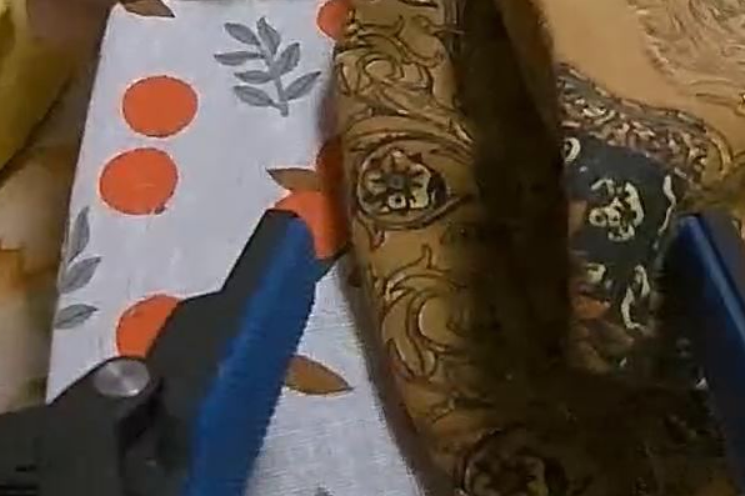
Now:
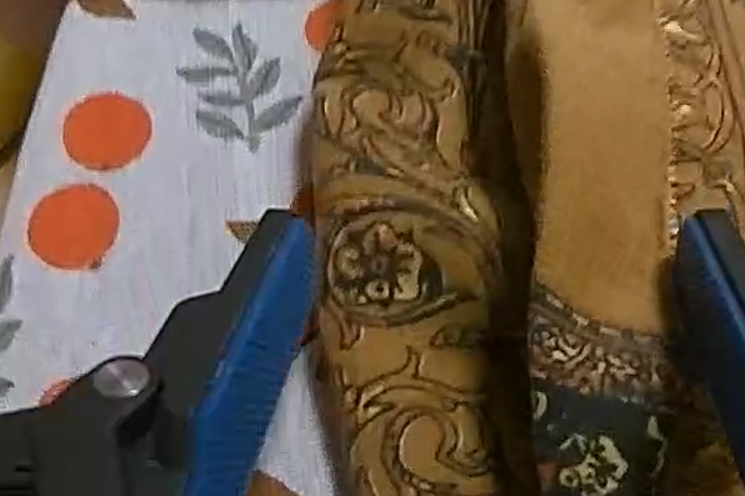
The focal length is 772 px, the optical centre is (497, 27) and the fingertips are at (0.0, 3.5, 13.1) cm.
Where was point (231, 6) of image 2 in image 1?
[255, 4]
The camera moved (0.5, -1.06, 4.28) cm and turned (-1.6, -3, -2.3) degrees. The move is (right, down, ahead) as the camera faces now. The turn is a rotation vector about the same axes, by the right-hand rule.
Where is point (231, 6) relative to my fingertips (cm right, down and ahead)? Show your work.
In image 1: (255, 4)
Lens distortion: small
Without the rotation = (255, 4) rotated by (1.6, 3, 2.3) degrees = (300, -26)
Disparity in x = 300 − 231 = 69 px
Pixels from centre = 300 − 497 = -197 px
Depth = (focal length × move right − pixels from centre × move ahead) ÷ disparity = (772 × 0.5 − (-197) × 4.28) ÷ 69 = (386 − (-843.16)) ÷ 69 = 1229.16 ÷ 69 = 17.8 cm
Right of the camera ≈ -6.4 cm
Down from the camera ≈ -0.5 cm
From the fingertips = (right, down, depth) − fingertips = (-6.4, -0.5, 17.8) − (0.0, 3.5, 13.1) = (-6.4, -4.0, 4.7) cm
If I closed now, would that point be between the fingertips? no
